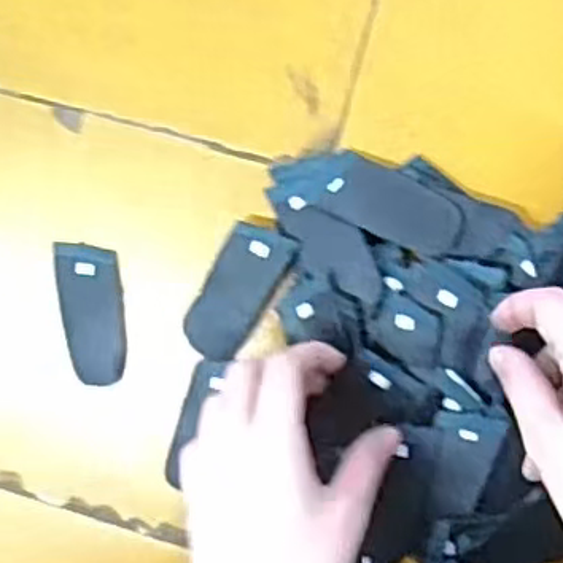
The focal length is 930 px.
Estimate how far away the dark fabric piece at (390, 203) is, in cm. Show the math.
Edge pixels: (331, 180), (456, 242)
Actual size ≈ 6.8 cm
Size in pixels = √((456 − 331)² + (242 − 180)²) = 140 px
Depth = focal length × actual size ÷ size in pixels = 930 × 6.8 ÷ 140 = 45.2 cm
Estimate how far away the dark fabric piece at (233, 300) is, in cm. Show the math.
Edge pixels: (274, 228), (200, 355)
Actual size ≈ 7.4 cm
Size in pixels = √((274 − 200)² + (355 − 228)²) = 147 px
Depth = focal length × actual size ÷ size in pixels = 930 × 7.4 ÷ 147 = 46.8 cm
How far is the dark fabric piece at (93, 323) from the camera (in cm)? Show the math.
Edge pixels: (83, 243), (99, 387)
Actual size ≈ 7.5 cm
Size in pixels = √((99 − 83)² + (387 − 243)²) = 145 px
Depth = focal length × actual size ÷ size in pixels = 930 × 7.5 ÷ 145 = 48.1 cm
